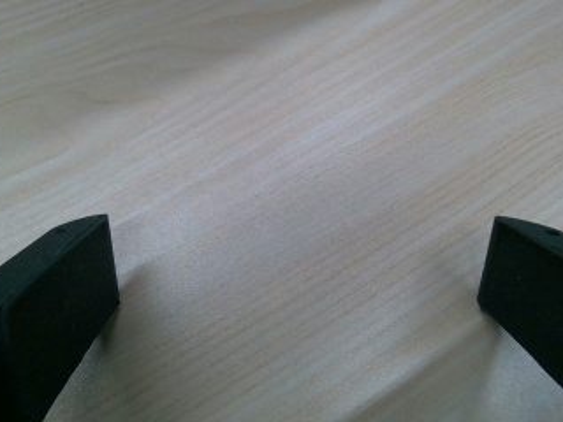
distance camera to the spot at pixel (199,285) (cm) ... 11.1
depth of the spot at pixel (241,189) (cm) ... 12.7
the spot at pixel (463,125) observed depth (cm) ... 14.4
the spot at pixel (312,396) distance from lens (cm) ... 10.0
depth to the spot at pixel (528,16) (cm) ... 17.4
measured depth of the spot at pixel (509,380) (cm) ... 10.4
